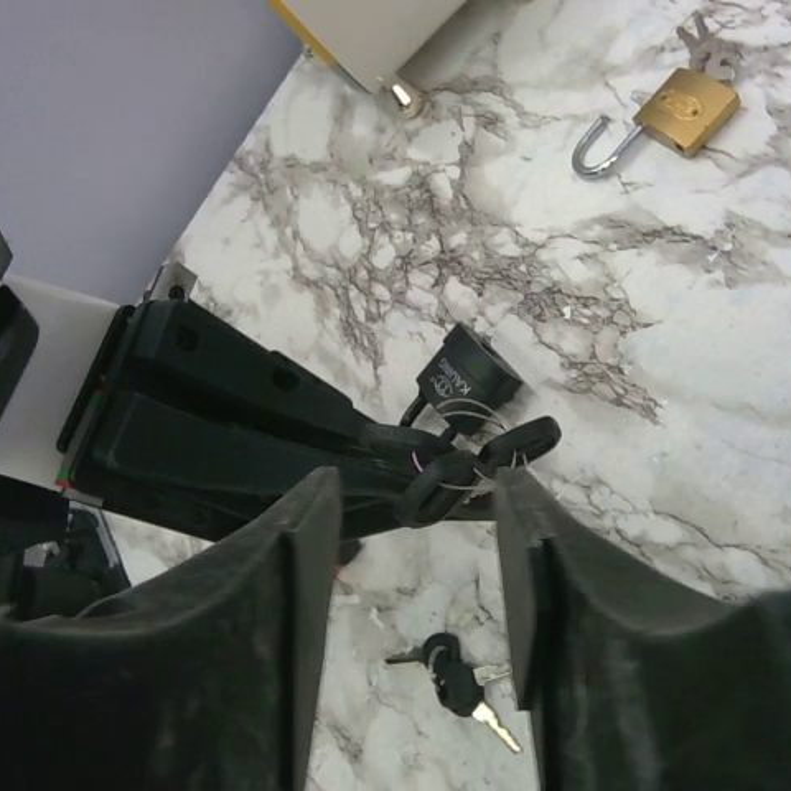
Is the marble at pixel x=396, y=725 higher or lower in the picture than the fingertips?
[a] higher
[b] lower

b

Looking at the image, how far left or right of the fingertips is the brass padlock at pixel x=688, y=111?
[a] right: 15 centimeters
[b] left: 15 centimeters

a

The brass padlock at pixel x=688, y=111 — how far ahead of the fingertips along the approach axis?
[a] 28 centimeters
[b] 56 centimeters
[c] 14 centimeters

a

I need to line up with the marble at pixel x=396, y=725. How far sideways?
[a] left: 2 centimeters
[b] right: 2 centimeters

a

